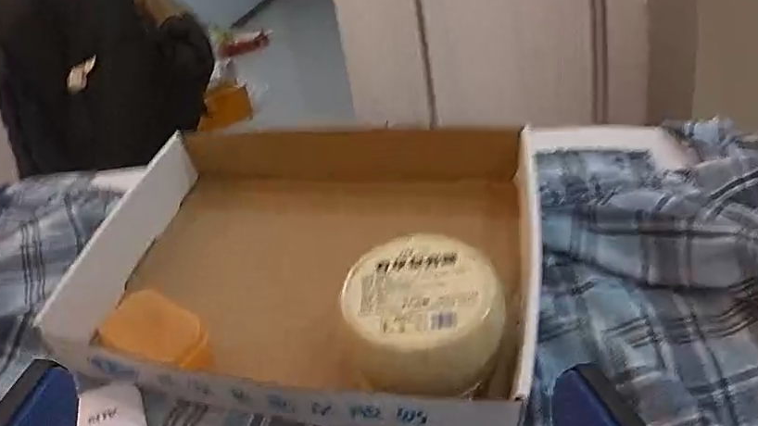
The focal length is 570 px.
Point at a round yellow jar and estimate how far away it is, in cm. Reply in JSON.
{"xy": [424, 316], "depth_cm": 21.8}
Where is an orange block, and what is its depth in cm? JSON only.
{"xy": [157, 337], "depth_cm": 27.4}
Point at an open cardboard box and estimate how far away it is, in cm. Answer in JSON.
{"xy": [221, 176], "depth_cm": 40.7}
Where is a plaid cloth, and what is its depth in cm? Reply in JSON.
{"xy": [727, 325], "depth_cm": 22.5}
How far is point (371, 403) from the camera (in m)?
0.21
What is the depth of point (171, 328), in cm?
27.8
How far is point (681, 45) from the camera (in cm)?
107.1
